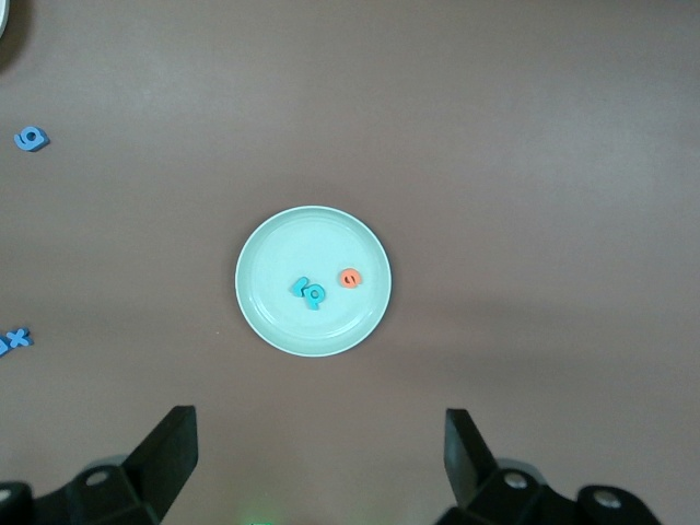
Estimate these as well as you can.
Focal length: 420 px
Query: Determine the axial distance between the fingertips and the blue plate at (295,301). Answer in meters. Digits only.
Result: 0.397
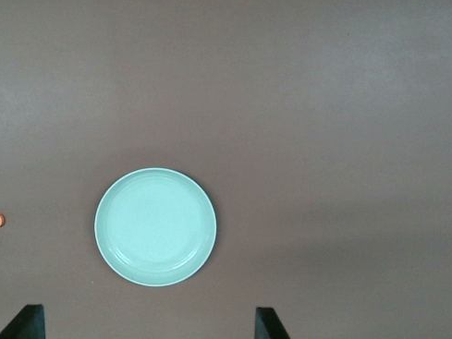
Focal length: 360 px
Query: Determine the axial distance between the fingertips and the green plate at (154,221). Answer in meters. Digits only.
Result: 0.434
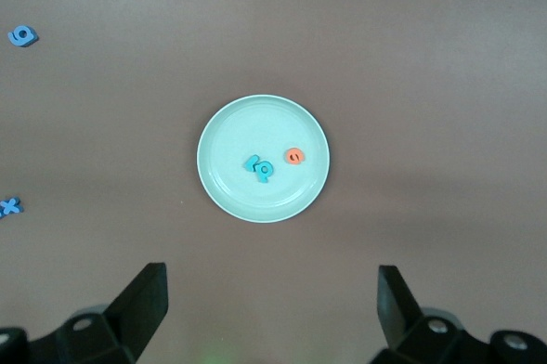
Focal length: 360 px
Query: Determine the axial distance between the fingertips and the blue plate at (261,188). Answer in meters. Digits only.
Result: 0.399
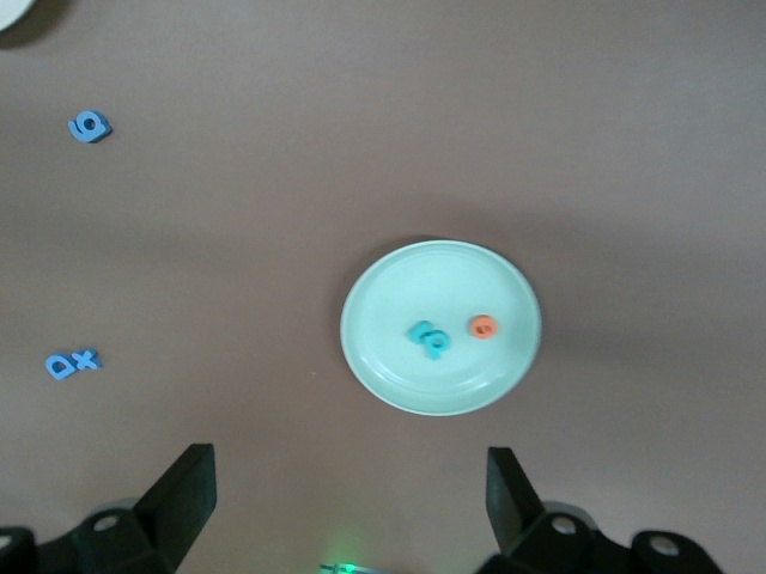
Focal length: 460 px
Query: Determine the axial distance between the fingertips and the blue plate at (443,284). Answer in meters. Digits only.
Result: 0.311
